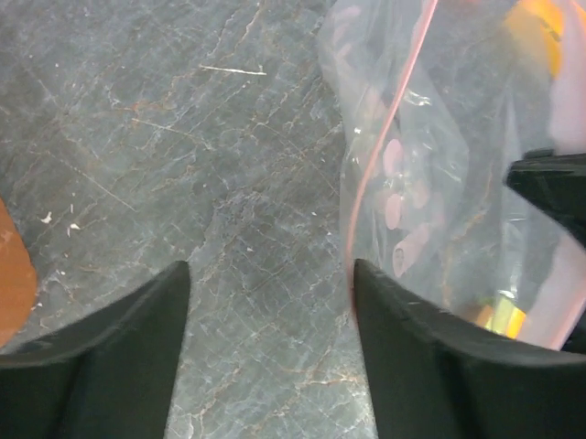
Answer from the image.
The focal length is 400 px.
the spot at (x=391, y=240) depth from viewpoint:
0.40 meters
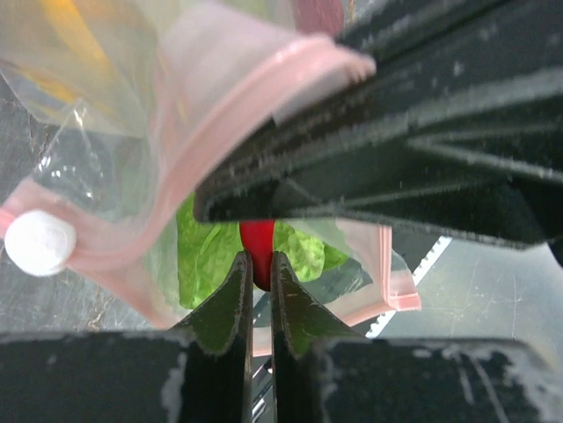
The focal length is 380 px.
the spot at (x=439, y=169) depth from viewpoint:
0.07 meters
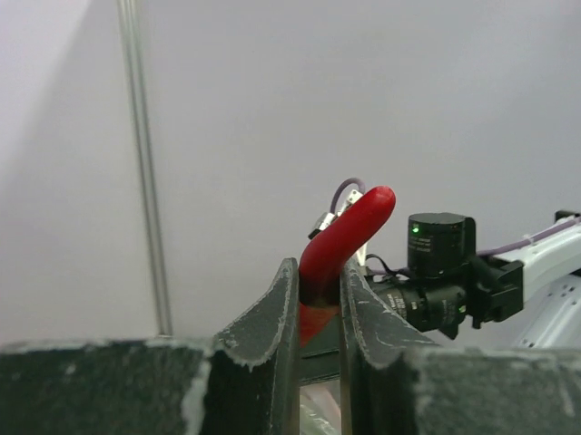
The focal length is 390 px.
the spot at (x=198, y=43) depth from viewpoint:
0.87 meters
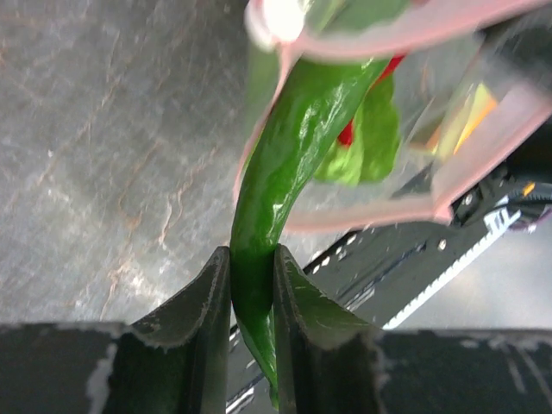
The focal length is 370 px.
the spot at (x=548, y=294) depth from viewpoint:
0.51 meters
